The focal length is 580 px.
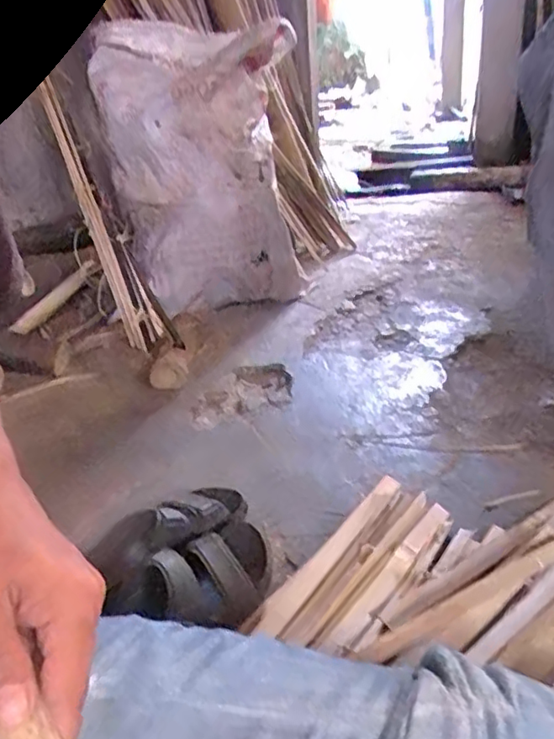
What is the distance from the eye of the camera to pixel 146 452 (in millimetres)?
1011

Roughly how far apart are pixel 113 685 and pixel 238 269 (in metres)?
1.257

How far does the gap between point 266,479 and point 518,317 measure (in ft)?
2.670

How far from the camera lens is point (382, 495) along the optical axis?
0.774 meters

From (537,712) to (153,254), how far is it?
128.5 centimetres

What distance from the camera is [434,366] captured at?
116.9 centimetres

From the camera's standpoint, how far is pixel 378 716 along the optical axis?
30.8 centimetres

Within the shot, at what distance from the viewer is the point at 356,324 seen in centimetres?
139.9

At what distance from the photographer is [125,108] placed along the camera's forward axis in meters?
1.345

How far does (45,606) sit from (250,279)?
1306 mm

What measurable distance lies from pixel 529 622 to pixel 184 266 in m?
1.080

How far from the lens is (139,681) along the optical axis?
32.0 centimetres

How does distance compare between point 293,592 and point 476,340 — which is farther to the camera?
point 476,340

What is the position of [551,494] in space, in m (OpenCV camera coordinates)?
(0.369, 0.169, 0.769)

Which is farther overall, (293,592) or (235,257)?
(235,257)

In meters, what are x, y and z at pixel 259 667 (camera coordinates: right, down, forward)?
(-0.010, 0.174, 0.338)

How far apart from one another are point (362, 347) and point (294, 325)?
0.731 feet

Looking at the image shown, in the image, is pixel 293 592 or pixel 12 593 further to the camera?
pixel 293 592

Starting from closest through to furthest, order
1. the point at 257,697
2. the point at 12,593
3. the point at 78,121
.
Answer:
the point at 12,593 → the point at 257,697 → the point at 78,121

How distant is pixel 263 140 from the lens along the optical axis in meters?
1.432

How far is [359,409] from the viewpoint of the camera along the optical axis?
1.056 meters

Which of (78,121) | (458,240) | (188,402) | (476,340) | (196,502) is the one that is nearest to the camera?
(196,502)

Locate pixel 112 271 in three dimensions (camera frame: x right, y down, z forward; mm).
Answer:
(-369, -219, 1335)
